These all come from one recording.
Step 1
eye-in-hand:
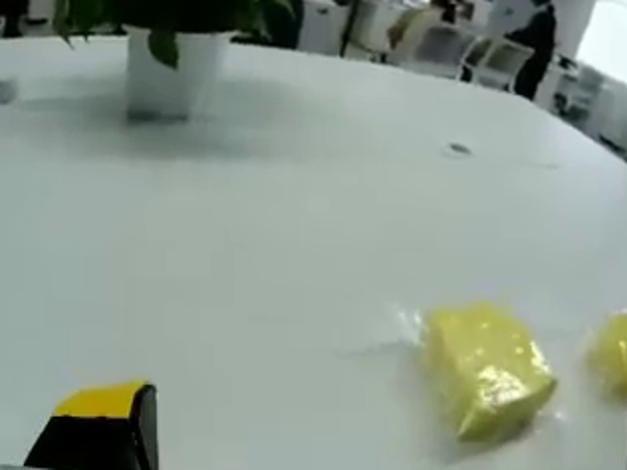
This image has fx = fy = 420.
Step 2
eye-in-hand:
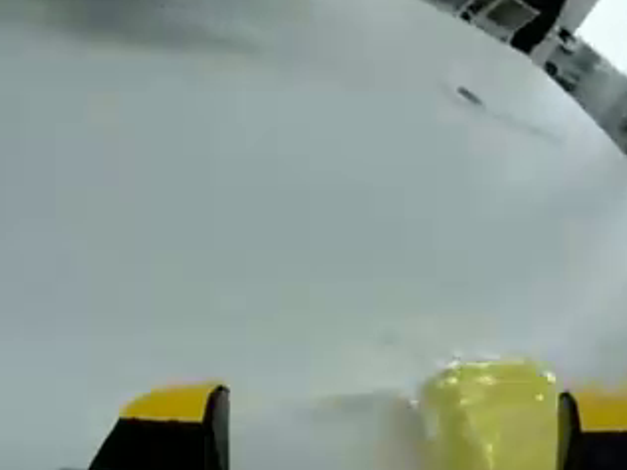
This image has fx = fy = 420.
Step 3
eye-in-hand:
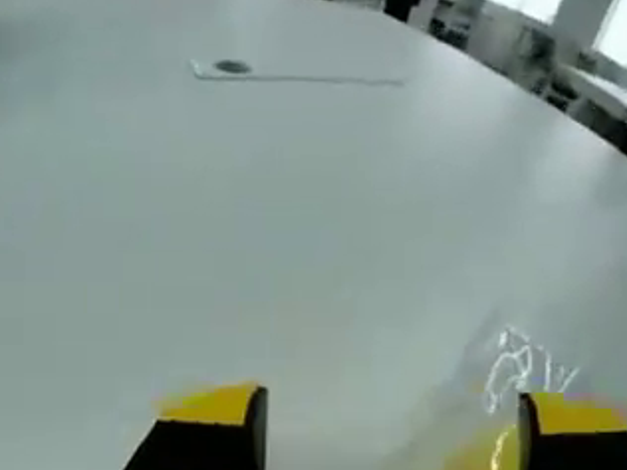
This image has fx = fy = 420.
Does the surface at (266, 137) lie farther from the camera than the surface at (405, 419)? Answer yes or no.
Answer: Yes.
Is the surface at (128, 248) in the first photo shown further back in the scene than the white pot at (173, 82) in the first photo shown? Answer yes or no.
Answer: No.
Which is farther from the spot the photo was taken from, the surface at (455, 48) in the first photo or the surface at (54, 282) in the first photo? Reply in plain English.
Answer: I think the surface at (455, 48) in the first photo.
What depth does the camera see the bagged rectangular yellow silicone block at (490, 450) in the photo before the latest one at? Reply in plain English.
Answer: The camera is 141 mm from the bagged rectangular yellow silicone block at (490, 450) in the photo before the latest one.
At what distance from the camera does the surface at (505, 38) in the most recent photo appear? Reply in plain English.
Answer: Its depth is about 3697 mm.
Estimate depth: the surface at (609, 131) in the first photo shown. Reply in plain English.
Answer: About 3605 mm.
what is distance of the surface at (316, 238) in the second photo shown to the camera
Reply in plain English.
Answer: Looks like 235 mm.
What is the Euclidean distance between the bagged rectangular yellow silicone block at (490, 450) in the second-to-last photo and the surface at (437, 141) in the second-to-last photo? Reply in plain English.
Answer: It comes to 301 mm.
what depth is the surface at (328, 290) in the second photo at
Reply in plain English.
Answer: Close to 215 mm.
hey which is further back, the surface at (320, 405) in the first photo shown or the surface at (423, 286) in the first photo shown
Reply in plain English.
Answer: It's the surface at (423, 286) in the first photo shown.
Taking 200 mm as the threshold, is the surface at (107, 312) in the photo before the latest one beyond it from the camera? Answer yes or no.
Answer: No.
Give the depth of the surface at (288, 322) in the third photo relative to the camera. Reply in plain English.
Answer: It's 198 mm away.
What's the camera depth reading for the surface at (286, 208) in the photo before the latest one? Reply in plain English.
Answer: 241 mm, roughly.
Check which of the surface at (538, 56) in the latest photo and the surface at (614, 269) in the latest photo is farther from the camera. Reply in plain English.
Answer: The surface at (538, 56) in the latest photo is the more distant one.
